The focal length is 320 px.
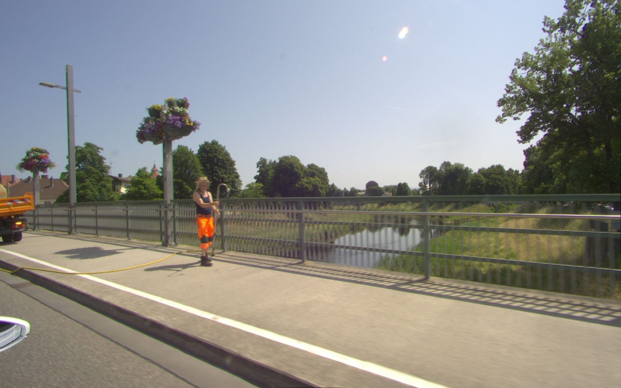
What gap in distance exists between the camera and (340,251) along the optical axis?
590 centimetres

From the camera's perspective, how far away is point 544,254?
34.5 metres

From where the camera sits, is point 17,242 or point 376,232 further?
point 17,242

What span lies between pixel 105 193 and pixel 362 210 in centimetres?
5859

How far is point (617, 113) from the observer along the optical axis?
23776mm

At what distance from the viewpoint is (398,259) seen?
1155 inches

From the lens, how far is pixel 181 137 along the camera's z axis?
9067 millimetres

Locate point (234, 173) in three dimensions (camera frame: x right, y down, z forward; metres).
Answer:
(-18.29, -5.99, 75.96)

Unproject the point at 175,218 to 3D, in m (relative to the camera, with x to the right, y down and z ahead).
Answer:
(-3.91, 0.51, 9.16)

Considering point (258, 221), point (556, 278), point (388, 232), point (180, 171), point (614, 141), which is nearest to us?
point (388, 232)

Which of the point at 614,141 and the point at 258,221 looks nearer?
the point at 258,221

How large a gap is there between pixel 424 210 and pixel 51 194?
98.8 metres

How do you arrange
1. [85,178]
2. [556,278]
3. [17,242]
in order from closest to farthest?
[17,242]
[556,278]
[85,178]

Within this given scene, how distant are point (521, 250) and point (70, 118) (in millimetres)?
43682

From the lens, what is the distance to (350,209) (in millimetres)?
5790

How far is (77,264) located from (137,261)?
1.19m

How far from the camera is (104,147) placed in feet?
179

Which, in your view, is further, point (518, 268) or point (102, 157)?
point (102, 157)

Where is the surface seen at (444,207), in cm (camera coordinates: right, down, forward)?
(200, 11, 477)

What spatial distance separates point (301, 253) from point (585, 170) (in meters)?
31.9

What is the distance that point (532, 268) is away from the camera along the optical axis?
2995 cm

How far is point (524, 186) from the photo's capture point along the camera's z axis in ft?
254

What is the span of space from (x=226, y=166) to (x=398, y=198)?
2813 inches
